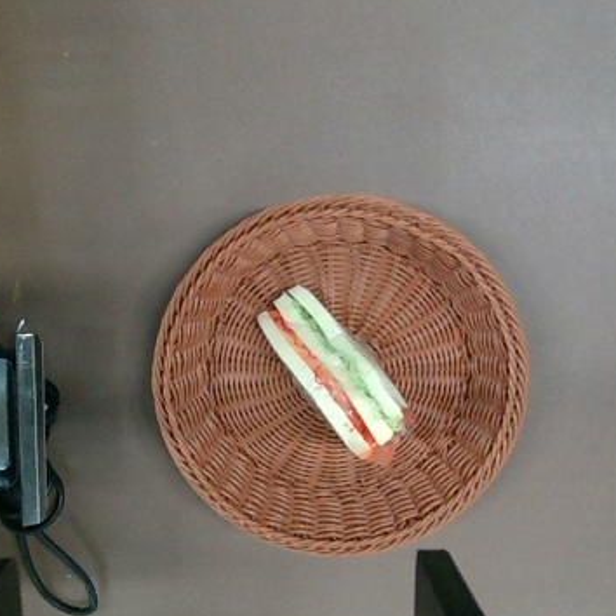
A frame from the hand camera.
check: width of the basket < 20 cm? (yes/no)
No
